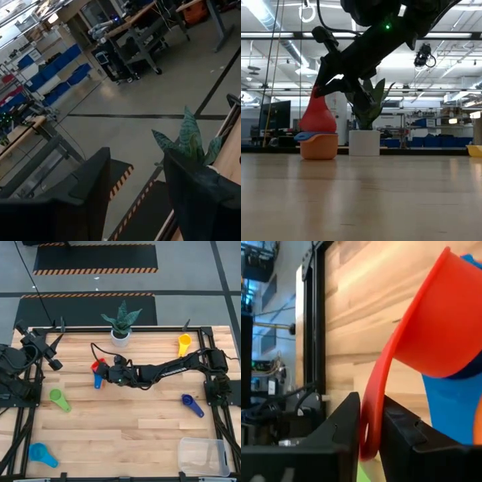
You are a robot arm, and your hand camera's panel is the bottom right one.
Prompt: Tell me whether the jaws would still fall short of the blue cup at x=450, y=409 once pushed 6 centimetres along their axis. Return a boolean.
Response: false

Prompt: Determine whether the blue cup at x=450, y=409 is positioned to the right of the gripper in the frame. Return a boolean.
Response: true

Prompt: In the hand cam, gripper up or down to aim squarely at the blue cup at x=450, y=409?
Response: down

